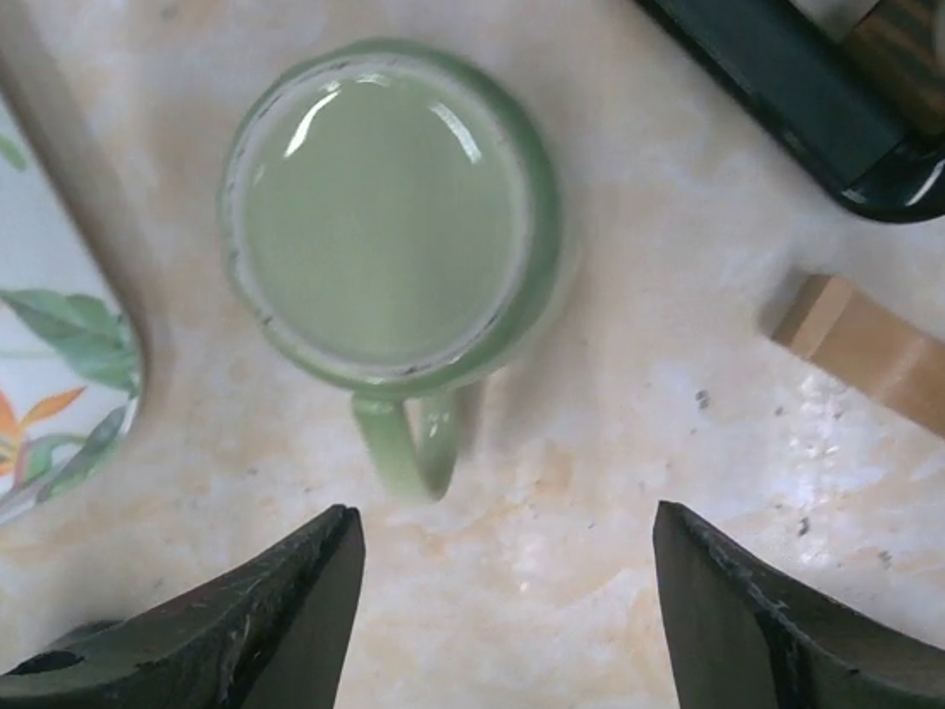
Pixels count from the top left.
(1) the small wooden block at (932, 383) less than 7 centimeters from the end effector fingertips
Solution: nope
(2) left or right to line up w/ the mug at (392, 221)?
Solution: left
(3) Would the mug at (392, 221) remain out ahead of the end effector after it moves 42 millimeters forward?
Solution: yep
